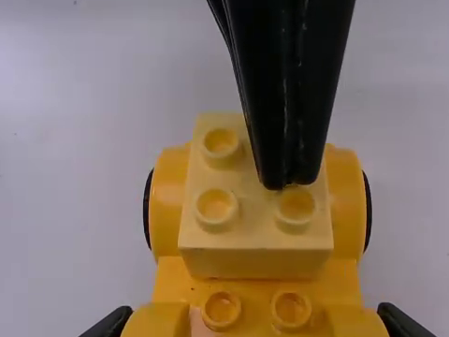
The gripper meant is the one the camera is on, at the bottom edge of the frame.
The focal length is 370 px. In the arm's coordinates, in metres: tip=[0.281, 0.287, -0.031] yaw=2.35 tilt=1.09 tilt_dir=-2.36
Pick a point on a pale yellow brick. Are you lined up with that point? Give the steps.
Pale yellow brick: pixel (254, 241)
Going straight down, the gripper lands at: (256, 327)
Error right in the image ≈ 0.001 m
Error up in the image ≈ 0.011 m
Image right, in the arm's axes = (cos(yaw), sin(yaw)) = (cos(2.35), sin(2.35)) = (-0.703, 0.711)
Image up, in the arm's axes = (-sin(yaw), cos(yaw)) = (-0.711, -0.703)
Move = error right * image right + error up * image up = 0.001 * (-0.703, 0.711) + 0.011 * (-0.711, -0.703) = (-0.009, -0.007) m
Goal = tip + move = (0.281, 0.287) + (-0.009, -0.007) = (0.272, 0.280) m
Length of the move = sqrt((-0.009)^2 + (-0.007)^2) = 0.011 m
Lined up (within 0.02 m)? 0.011 < 0.02, so yes
